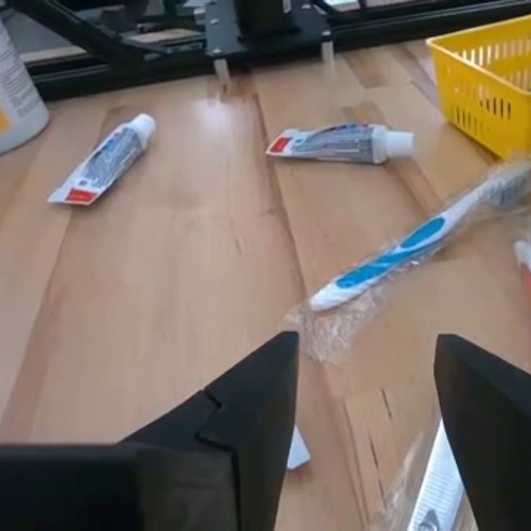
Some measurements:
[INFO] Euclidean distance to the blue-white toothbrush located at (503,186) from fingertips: 0.194 m.
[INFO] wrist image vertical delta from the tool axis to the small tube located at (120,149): Up by 0.015 m.
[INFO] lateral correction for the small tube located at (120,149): Left.
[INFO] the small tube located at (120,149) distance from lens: 0.344 m.
